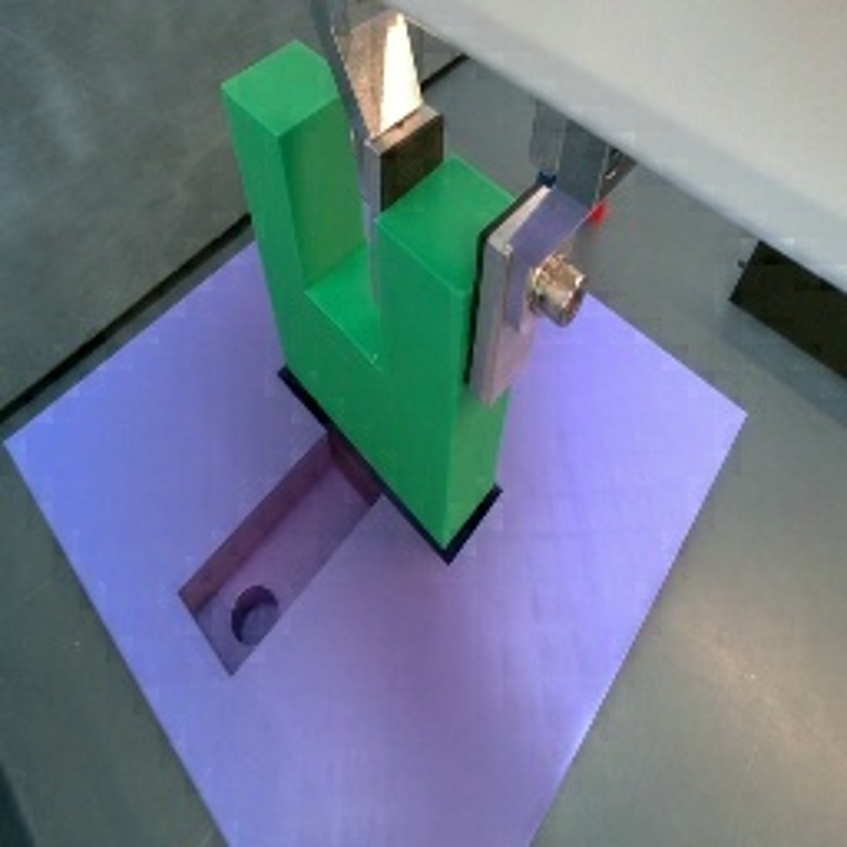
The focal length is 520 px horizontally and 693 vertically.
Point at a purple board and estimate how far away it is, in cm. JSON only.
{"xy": [600, 564], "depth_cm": 19.6}
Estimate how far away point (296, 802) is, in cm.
16.1
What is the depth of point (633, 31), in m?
0.061
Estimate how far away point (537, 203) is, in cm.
11.6
